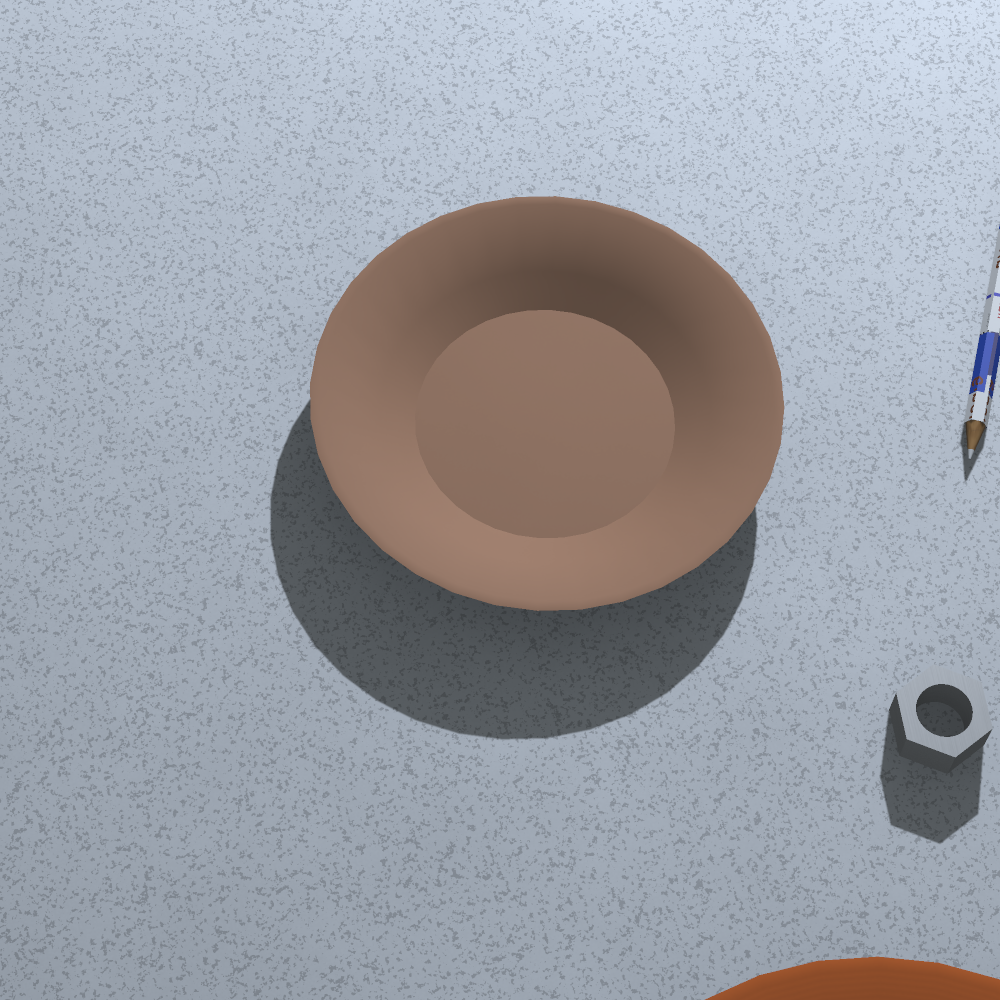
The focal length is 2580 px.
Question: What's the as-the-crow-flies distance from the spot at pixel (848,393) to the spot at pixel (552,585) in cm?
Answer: 12.3 cm

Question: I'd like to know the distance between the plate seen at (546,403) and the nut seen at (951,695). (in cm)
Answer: 15.5 cm

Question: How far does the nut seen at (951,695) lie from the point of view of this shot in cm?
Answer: 76.2 cm

